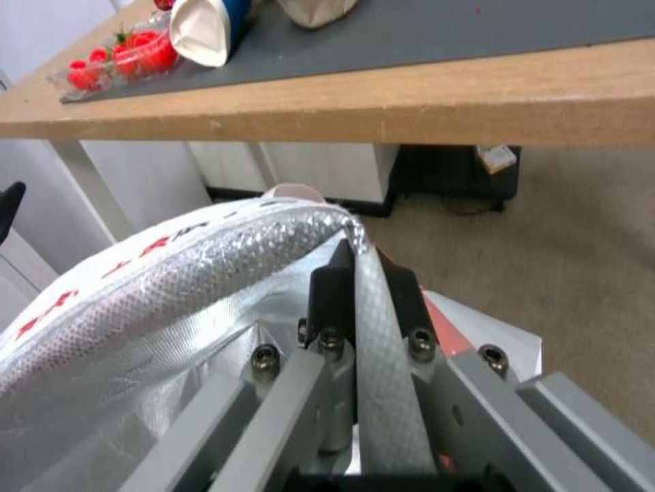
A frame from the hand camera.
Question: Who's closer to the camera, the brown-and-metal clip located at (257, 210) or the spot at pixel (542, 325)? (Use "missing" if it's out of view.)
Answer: missing

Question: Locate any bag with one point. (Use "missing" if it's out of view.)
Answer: (379, 342)

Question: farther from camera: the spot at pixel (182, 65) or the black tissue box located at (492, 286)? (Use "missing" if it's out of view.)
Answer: missing

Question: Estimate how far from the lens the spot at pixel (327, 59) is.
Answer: 25.5cm

